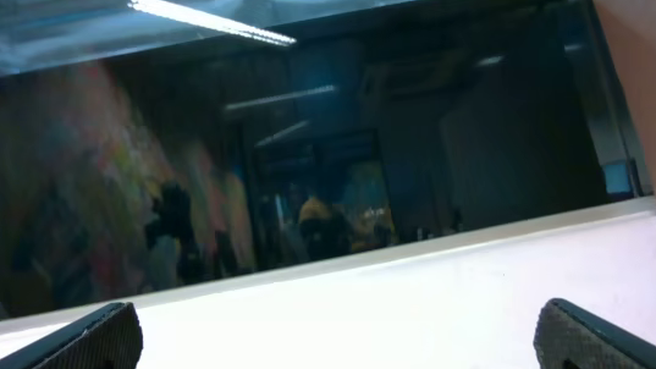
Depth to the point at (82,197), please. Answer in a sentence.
The camera is separated from the point at (82,197) by 65.5 centimetres.
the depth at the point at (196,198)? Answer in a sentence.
The point at (196,198) is at a depth of 65.3 centimetres.
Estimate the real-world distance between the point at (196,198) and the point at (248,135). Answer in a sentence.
distance from the point at (196,198) to the point at (248,135) is roughly 13.6 centimetres
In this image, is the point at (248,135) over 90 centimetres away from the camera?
no
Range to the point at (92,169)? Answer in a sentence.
The distance from the camera to the point at (92,169) is 66.0 centimetres.
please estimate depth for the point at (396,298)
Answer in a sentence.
The camera sees the point at (396,298) at a depth of 62.1 centimetres.
